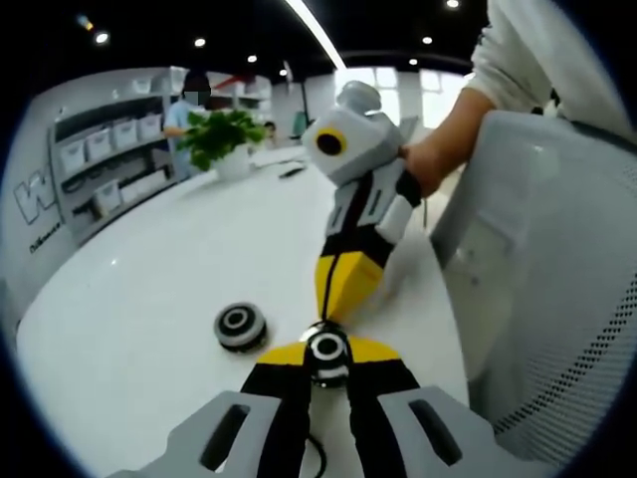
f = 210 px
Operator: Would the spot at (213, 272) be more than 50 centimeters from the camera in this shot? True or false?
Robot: false
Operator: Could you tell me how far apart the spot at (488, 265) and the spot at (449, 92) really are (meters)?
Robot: 5.618 meters
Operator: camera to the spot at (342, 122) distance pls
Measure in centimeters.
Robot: 14.3 centimeters
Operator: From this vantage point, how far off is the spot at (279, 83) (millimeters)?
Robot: 4109 millimeters
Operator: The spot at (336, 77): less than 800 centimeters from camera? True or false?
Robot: true
